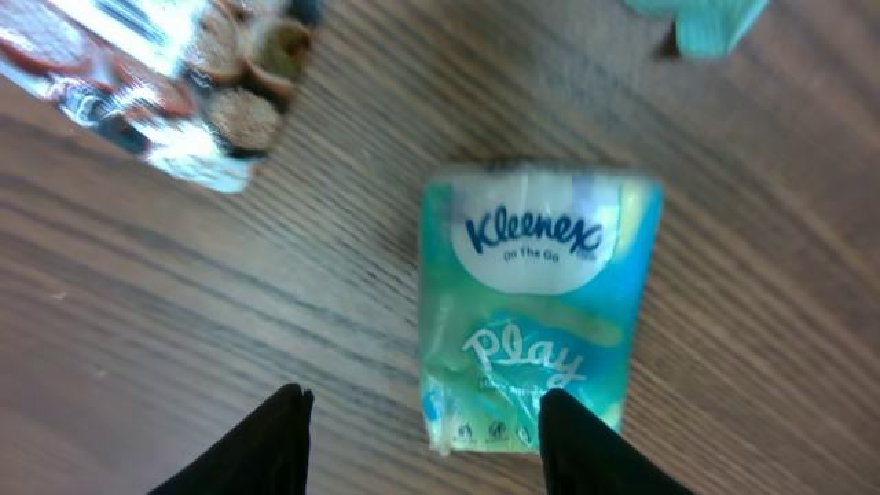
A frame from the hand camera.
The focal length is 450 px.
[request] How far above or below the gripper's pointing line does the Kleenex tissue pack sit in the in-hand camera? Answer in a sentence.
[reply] Move 30 mm up.
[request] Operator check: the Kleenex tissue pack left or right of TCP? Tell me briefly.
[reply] Right.
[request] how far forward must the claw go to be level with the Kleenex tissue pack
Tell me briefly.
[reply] Roughly 26 mm.
